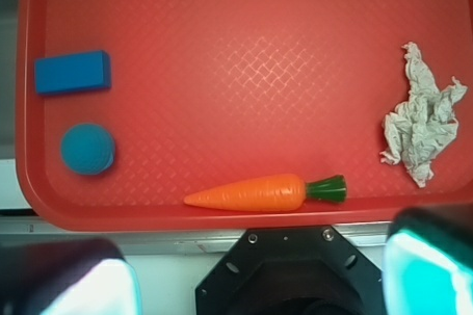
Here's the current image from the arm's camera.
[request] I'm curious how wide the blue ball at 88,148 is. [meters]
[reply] about 0.041 meters
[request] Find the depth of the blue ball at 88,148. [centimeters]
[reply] about 26.3 centimeters
